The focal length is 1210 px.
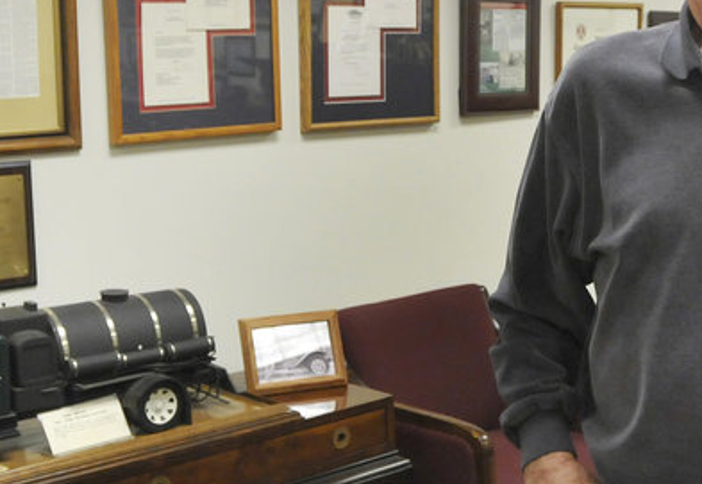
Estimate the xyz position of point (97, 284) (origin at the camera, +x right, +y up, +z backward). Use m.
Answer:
(-0.60, -0.10, -2.93)

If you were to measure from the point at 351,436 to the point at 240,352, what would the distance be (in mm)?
583

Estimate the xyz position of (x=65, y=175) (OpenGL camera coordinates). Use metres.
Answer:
(-0.66, 0.15, -2.85)

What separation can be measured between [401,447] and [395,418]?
81 mm

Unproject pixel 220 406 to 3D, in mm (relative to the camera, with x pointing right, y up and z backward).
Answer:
(-280, -354, -2636)

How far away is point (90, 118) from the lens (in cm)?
288

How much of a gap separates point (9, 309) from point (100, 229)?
46 centimetres

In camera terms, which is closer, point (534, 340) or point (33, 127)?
point (534, 340)

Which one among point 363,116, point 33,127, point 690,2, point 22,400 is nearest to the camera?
point 690,2

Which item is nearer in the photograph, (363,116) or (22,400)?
(22,400)

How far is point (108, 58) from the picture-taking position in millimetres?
2881

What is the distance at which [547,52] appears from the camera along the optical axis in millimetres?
3825

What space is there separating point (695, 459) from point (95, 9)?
1.94 meters

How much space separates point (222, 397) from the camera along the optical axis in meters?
2.71

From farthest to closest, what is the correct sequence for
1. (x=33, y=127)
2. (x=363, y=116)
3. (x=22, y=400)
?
1. (x=363, y=116)
2. (x=33, y=127)
3. (x=22, y=400)

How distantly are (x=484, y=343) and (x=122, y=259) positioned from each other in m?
1.06

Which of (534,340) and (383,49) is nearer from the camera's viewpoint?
(534,340)

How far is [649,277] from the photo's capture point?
1396mm

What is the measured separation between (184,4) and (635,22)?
174 cm

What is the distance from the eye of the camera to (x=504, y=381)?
5.28ft

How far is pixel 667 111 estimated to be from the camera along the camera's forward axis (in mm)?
1425

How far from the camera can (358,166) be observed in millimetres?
3380

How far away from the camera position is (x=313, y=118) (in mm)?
3249
